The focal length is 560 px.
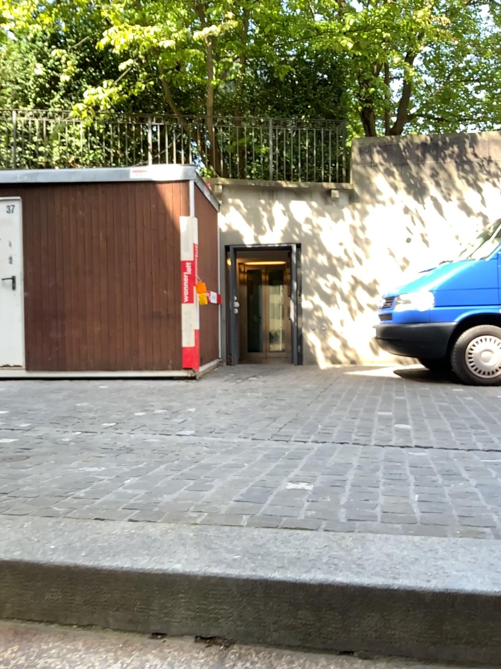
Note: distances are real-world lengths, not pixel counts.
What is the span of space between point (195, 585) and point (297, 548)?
0.26m

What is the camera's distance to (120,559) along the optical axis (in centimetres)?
137

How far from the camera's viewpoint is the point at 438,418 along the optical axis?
3.72m

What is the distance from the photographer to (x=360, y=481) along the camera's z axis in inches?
82.1

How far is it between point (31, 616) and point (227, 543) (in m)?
0.51

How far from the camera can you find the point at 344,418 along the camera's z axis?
3818mm

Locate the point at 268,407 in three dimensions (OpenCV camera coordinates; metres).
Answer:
(0.13, 0.57, 4.25)

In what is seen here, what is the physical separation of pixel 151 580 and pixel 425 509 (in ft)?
2.79

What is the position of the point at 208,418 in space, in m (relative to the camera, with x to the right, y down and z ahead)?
(-0.29, 0.58, 3.77)

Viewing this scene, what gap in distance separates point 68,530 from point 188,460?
3.16 feet

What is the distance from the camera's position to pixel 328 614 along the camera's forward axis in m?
1.23

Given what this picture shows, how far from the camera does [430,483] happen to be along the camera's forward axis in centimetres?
203

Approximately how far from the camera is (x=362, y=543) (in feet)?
4.62

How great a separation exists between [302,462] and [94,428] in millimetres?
1527

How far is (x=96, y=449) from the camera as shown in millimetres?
2762

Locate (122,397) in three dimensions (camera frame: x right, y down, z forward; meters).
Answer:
(-1.13, 0.56, 4.88)

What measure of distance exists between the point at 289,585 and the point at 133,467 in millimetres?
1239

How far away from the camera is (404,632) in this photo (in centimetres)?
119
